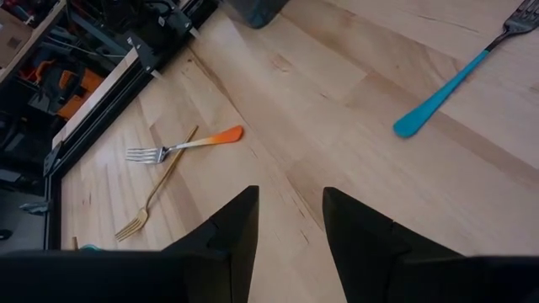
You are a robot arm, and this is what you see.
From the camera's view, which way would the blue-handled fork at column 520, row 23 have to be slid to move it toward the gripper, right or left?
Answer: left
Suppose a robot drags the gold fork at column 136, row 225 a little to the right. Relative to the image, is that toward the centre or away from the centre?
Answer: toward the centre
If the blue-handled fork at column 520, row 23 were pushed sideways until it fit snugly against the gold fork at column 136, row 225, which way would it travel in the photo, right or left?
Answer: left
Which is safer from a crop that removes the top part of the photo, the handle at column 410, row 123 or the gold fork at column 136, row 225?
Answer: the gold fork
After rotating the image 180 degrees, would the gold fork at column 136, row 225 be shown lower than the blue-handled fork at column 520, row 23?
Answer: no
Does a leftward nudge carry the handle at column 410, row 123 toward the centre or away from the centre of the image?
Answer: toward the centre
